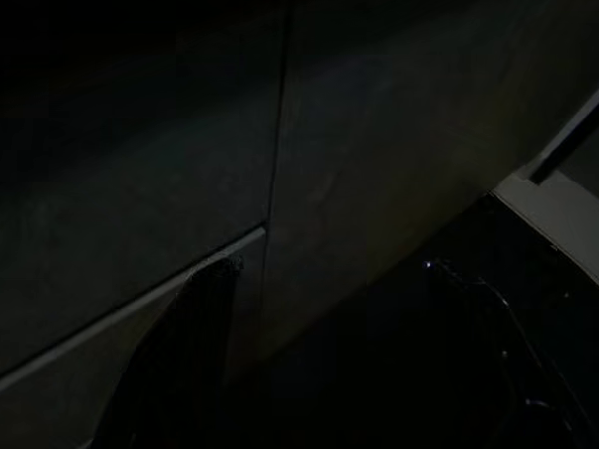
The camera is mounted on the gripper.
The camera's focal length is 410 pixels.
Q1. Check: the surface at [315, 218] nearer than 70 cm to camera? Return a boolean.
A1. true

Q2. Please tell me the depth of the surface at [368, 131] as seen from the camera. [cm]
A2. 30.4 cm

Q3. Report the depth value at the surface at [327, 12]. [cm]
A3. 18.5 cm

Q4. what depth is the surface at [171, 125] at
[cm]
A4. 17.4 cm

